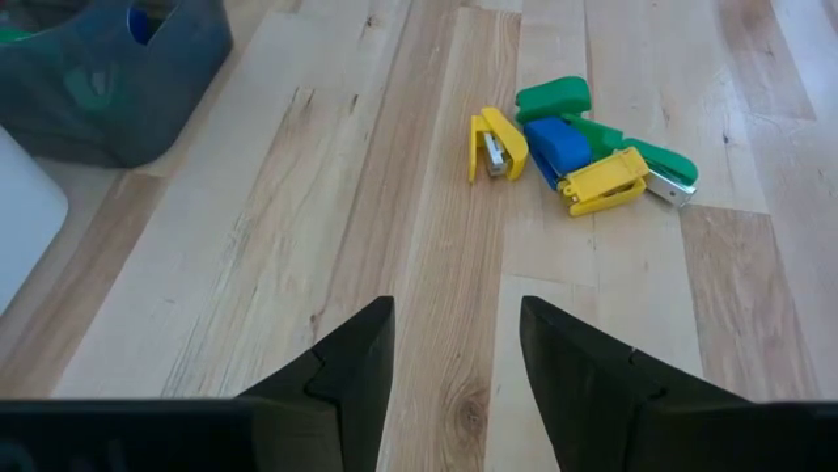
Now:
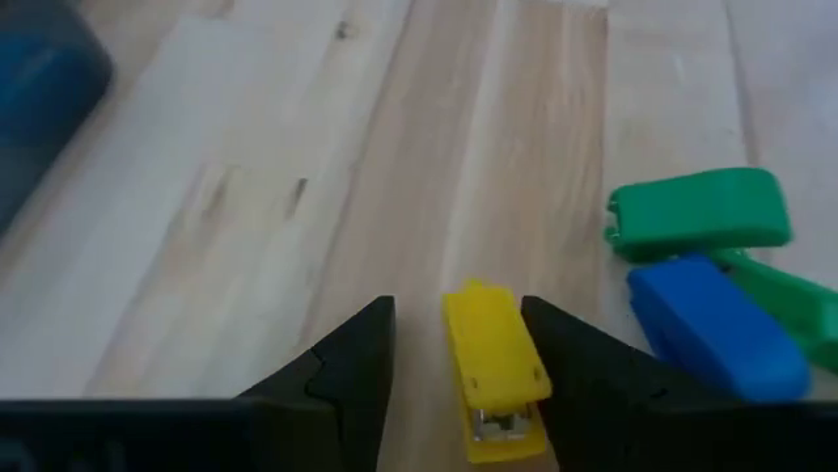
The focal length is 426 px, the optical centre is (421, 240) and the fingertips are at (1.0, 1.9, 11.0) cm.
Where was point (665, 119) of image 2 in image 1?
[549, 68]
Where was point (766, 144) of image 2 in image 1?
[598, 78]
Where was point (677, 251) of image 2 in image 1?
[545, 116]
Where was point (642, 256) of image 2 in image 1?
[529, 119]
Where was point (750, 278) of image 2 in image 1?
[579, 125]
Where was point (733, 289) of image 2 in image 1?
[570, 129]
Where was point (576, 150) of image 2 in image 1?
[502, 81]
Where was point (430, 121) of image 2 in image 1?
[423, 68]
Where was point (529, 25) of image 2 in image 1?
[477, 22]
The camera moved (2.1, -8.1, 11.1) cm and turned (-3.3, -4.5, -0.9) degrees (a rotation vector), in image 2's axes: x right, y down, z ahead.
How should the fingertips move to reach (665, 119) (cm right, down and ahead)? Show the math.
Same point in image 1: (549, 68)
Lens distortion: small
Corrected for the turn = (549, 68) rotated by (3.3, 4.5, 0.9) degrees = (593, 36)
Parallax in y = 36 − 119 = -83 px
Pixels from centre = 36 − 240 = -204 px
Depth = (focal length × move down − pixels from centre × move ahead) ÷ parallax = (426 × (-8.1) − (-204) × 11.1) ÷ (-83) = (-3450.6 − (-2264.4)) ÷ (-83) = -1186.2 ÷ (-83) = 14.3 cm
Right of the camera = (x − centre x) × depth ÷ focal length = (665 − 421) × 14.3 ÷ 426 = 8.2 cm
Down from the camera = (y − centre y) × depth ÷ focal length = (119 − 240) × 14.3 ÷ 426 = -4.1 cm
From the fingertips = (right, down, depth) − fingertips = (8.2, -4.1, 14.3) − (1.0, 1.9, 11.0) = (7.2, -6.0, 3.3) cm
Between the fingers? no
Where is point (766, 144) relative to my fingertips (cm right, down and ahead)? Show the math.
Same point in image 1: (598, 78)
Lens distortion: small
Corrected for the turn = (598, 78) rotated by (3.3, 4.5, 0.9) degrees = (647, 46)
Parallax in x = 647 − 766 = -119 px
Pixels from centre = 647 − 421 = 226 px
Depth = (focal length × move right − pixels from centre × move ahead) ÷ parallax = (426 × 2.1 − 226 × 11.1) ÷ (-119) = (894.6 − 2508.6) ÷ (-119) = -1614 ÷ (-119) = 13.6 cm
Right of the camera ≈ 11.2 cm
Down from the camera ≈ -3.1 cm
From the fingertips = (right, down, depth) − fingertips = (11.2, -3.1, 13.6) − (1.0, 1.9, 11.0) = (10.2, -5.0, 2.6) cm
Between the fingers? no
